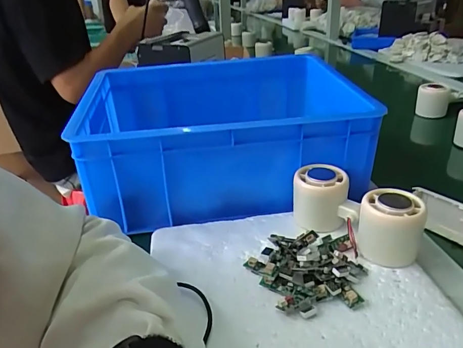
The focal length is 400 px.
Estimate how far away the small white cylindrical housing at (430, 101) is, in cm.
78.0
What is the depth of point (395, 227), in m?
0.347
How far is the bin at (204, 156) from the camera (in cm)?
53.3
